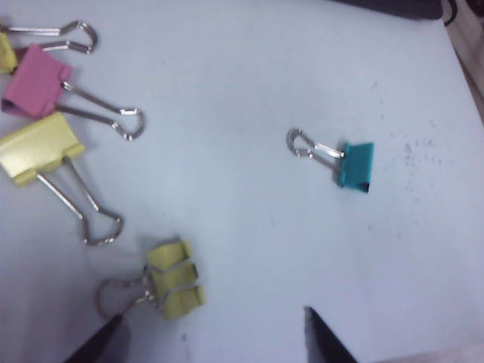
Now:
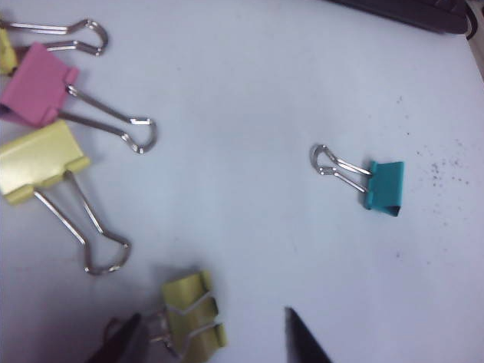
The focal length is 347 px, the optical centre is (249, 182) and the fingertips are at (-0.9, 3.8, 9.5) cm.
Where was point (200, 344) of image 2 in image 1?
[180, 299]
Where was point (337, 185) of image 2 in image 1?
[312, 165]
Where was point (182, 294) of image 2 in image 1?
[165, 258]
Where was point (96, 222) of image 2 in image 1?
[92, 201]
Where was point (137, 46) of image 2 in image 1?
[124, 43]
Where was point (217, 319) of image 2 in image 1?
[197, 282]
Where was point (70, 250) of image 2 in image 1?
[70, 224]
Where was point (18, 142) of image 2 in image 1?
[21, 132]
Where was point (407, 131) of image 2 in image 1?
[381, 115]
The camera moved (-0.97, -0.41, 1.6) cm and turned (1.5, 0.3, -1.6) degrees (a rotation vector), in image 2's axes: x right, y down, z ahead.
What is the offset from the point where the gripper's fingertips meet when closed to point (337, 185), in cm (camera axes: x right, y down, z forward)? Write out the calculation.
Same point in image 1: (312, 165)
Lens distortion: small
With the camera's turn undone = (312, 165) rotated by (-1.5, -0.3, 1.6) degrees = (310, 176)
Shift in x = 310 - 337 = -27 px
Pixels from centre = 310 - 249 = 61 px
Depth = (focal length * move right - pixels from centre * move ahead) / shift = (347 * (-0.97) - 61 * 1.6) / (-27) = (-336.59 - 97.6) / (-27) = -434.19 / (-27) = 16.1 cm
Right of the camera = (x - centre x) * depth / focal length = (337 - 249) * 16.1 / 347 = 4.1 cm
Down from the camera = (y - centre y) * depth / focal length = (185 - 182) * 16.1 / 347 = 0.1 cm
Offset = (right, down, depth) - fingertips = (4.1, 0.1, 16.1) - (-0.9, 3.8, 9.5) = (5.0, -3.7, 6.6) cm
Would closing now pinch that exact spot? no
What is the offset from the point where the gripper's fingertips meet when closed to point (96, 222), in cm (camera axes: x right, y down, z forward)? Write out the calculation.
Same point in image 1: (92, 201)
Lens distortion: small
With the camera's turn undone = (92, 201) rotated by (-1.5, -0.3, 1.6) degrees = (89, 206)
Shift in y = 206 - 222 = -16 px
Pixels from centre = 206 - 182 = 24 px
Depth = (focal length * move down - pixels from centre * move ahead) / shift = (347 * (-0.41) - 24 * 1.6) / (-16) = (-142.27 - 38.4) / (-16) = -180.67 / (-16) = 11.3 cm
Right of the camera = (x - centre x) * depth / focal length = (96 - 249) * 11.3 / 347 = -5.0 cm
Down from the camera = (y - centre y) * depth / focal length = (222 - 182) * 11.3 / 347 = 1.3 cm
Offset = (right, down, depth) - fingertips = (-5.0, 1.3, 11.3) - (-0.9, 3.8, 9.5) = (-4.1, -2.5, 1.8) cm
Would closing now pinch that exact spot? no
